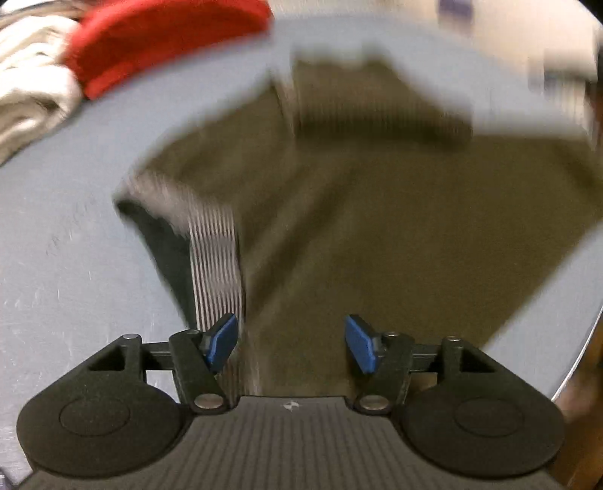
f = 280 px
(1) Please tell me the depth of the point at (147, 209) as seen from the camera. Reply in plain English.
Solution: Around 0.257m.
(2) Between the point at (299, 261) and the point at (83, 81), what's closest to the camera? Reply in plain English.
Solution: The closer one is the point at (299, 261).
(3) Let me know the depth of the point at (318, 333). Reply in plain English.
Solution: Estimated at 0.198m.
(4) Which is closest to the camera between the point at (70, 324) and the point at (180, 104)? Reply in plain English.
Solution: The point at (70, 324) sits closer.
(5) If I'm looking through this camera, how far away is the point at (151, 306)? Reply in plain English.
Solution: 0.222m or so.
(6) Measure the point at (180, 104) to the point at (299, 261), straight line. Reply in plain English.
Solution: My estimate is 0.405m.
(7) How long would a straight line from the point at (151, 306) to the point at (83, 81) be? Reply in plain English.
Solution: It comes to 0.719m.
